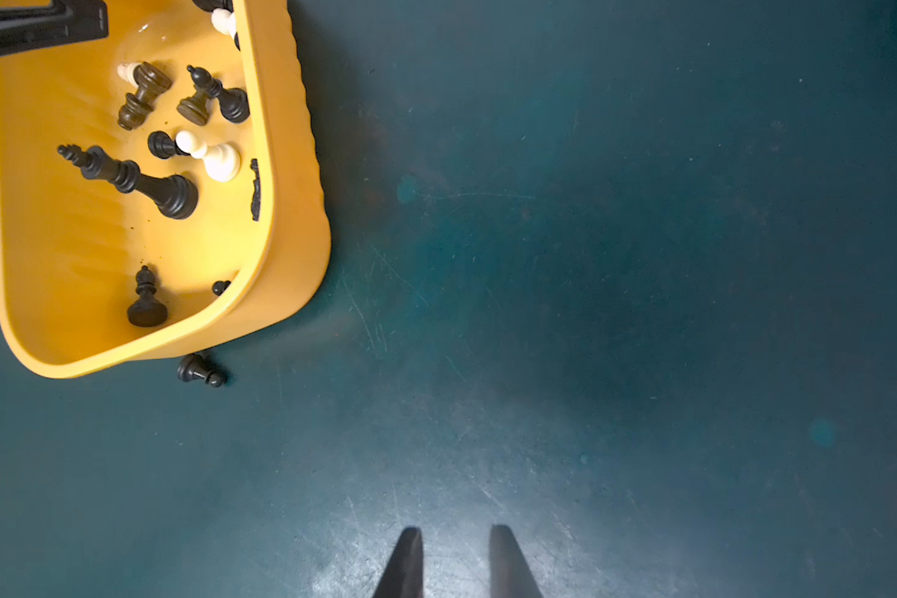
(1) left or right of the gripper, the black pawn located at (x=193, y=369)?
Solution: left
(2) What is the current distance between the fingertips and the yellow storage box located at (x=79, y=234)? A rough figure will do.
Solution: 28 cm
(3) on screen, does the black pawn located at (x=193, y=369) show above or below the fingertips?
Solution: above
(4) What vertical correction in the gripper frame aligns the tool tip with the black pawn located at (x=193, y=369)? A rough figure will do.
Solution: down by 4 cm
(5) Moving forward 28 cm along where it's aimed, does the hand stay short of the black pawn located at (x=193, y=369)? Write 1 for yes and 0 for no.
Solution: 0
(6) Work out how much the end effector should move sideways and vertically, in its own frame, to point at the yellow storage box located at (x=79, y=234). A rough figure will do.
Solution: left by 22 cm; up by 2 cm
